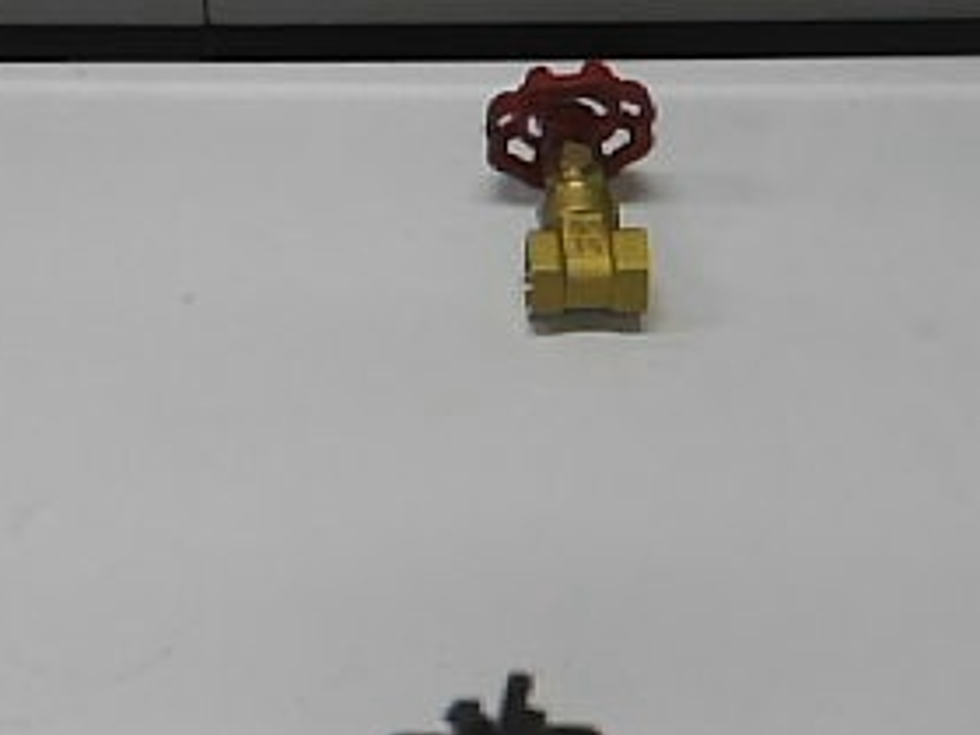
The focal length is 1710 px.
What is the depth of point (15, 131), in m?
0.548
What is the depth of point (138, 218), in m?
0.521
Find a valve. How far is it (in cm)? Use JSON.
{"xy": [568, 127], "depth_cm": 50.8}
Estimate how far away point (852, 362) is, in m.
0.488
